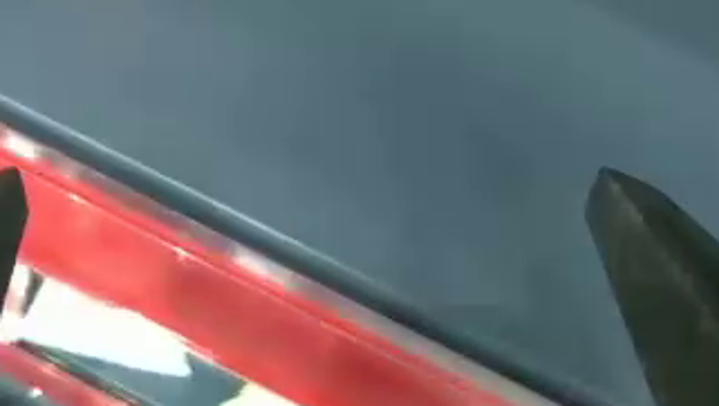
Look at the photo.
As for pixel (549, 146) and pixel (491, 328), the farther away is pixel (549, 146).
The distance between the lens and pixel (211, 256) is 20 centimetres.
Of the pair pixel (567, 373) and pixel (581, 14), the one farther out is pixel (581, 14).
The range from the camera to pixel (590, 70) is 26 centimetres.
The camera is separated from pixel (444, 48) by 25 centimetres.
